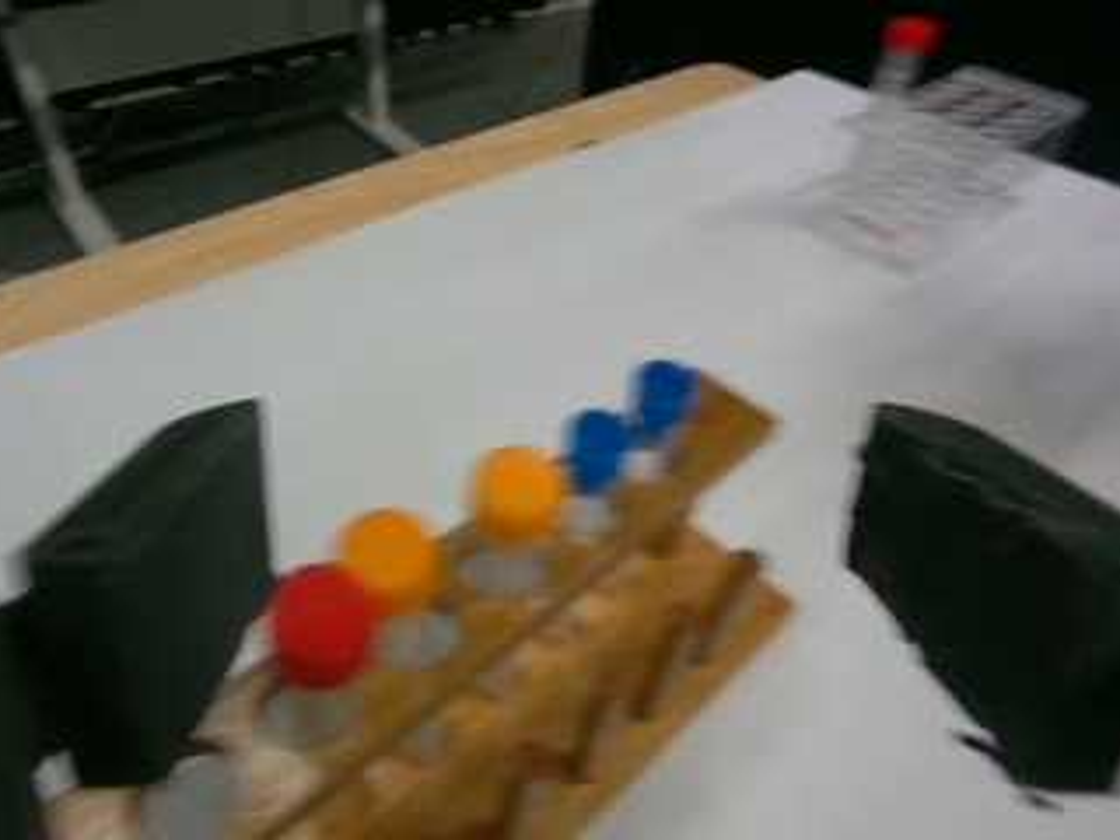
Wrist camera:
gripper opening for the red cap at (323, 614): 18 mm
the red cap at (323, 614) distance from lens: 136 mm
